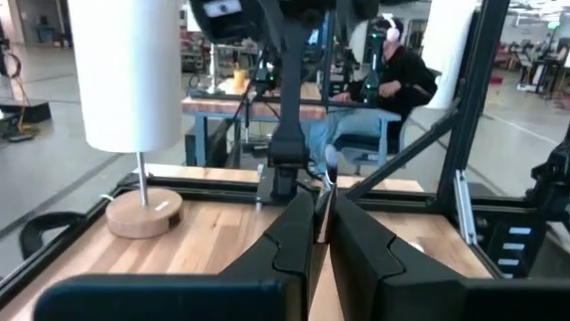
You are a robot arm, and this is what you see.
Q: ok so pixel (370, 92) and the table seen at (210, 235), which one is further away from the camera in this shot
A: pixel (370, 92)
Q: ok so pixel (59, 93) and pixel (1, 75), which one is further away from the camera in this shot
A: pixel (59, 93)
Q: ok so pixel (0, 153) and pixel (237, 14), which one is further away from the camera in this shot
A: pixel (0, 153)
Q: ok so pixel (469, 135) and pixel (183, 159), which one is further away from the camera in this shot
A: pixel (183, 159)
Q: What is the direct line distance between the table seen at (210, 235) and pixel (1, 75) (metres)? A rough figure will do.
A: about 5.0 meters
Q: Roughly how far is pixel (237, 14) from pixel (59, 93) in the actual scene (metres)? A rough figure will do.
A: about 6.3 meters
